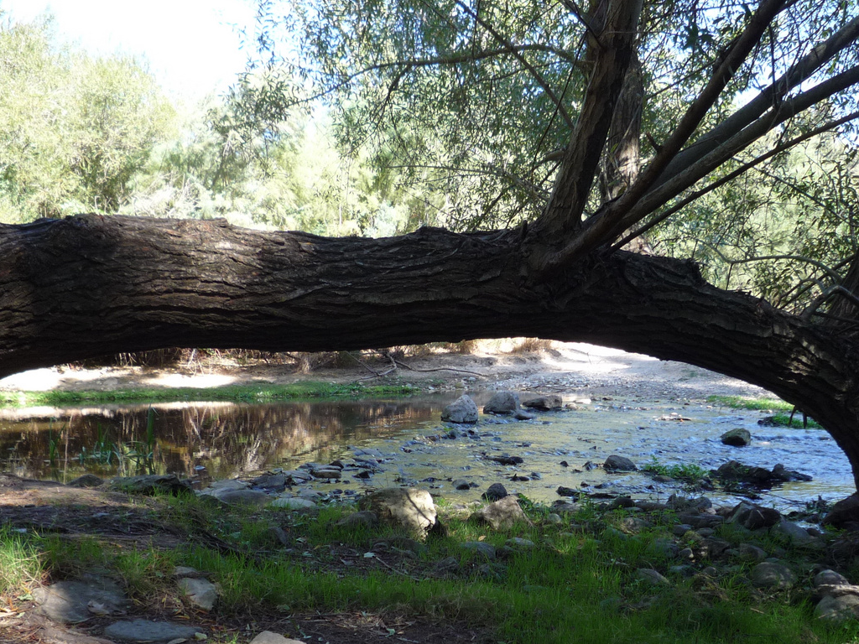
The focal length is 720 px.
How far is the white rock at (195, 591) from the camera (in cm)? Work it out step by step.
Edge pixels: (179, 579), (216, 601)
Actual size ~ 23.0 cm
Apparent size = sqrt((216 - 179)**2 + (601 - 579)**2) = 43 px
Depth = focal length * actual size / apparent size = 720 * 23.0 / 43 = 385.1 cm
